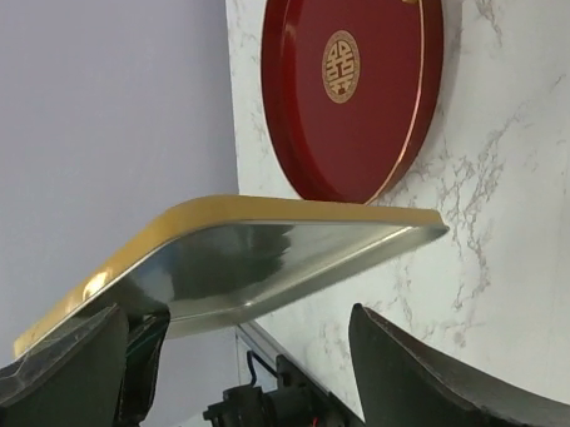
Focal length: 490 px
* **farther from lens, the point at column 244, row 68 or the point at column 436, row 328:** the point at column 244, row 68
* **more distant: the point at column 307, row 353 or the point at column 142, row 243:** the point at column 307, row 353
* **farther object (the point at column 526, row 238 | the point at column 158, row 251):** the point at column 526, row 238
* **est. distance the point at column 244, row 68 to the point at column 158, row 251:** 0.630 m
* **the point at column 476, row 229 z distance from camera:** 0.389 m
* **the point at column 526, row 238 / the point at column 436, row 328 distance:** 0.129 m
